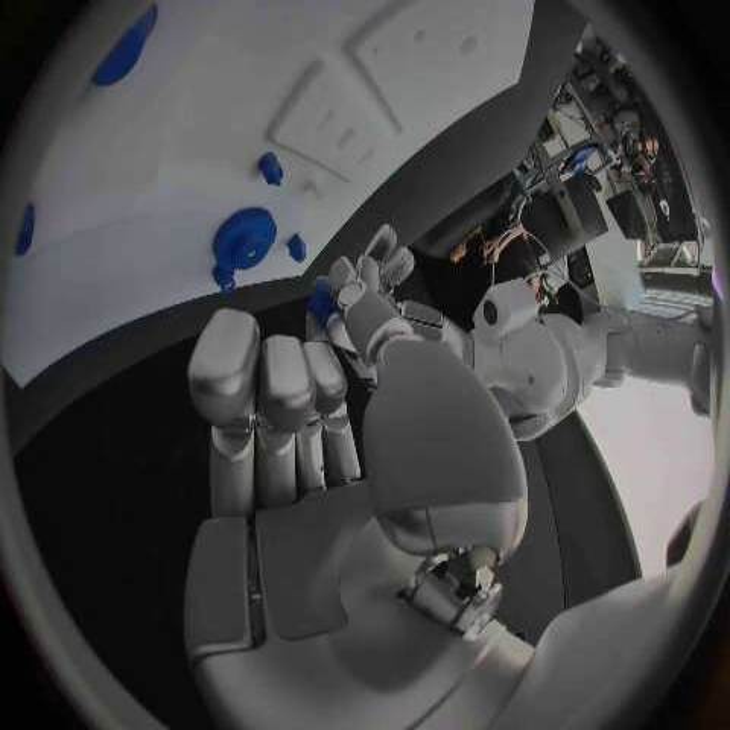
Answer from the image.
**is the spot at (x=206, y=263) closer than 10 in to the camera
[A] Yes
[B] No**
A

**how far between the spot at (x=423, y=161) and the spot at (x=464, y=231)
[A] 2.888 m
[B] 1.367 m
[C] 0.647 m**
B

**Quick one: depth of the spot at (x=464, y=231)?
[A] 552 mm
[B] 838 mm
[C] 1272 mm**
C

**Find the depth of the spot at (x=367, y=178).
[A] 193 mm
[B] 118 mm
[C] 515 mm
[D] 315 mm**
A

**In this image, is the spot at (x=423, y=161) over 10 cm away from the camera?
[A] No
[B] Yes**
B

